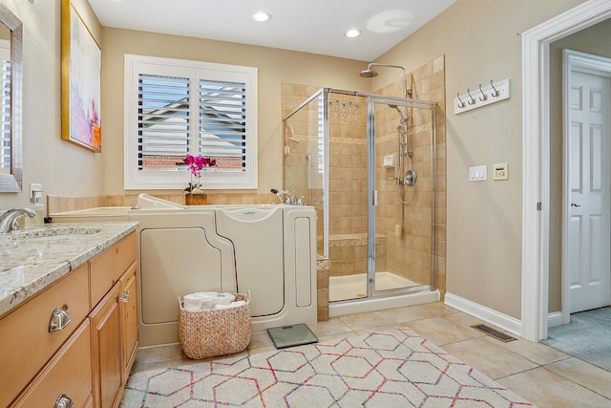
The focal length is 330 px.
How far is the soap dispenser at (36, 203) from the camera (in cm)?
177.7
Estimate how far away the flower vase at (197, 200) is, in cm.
324.6
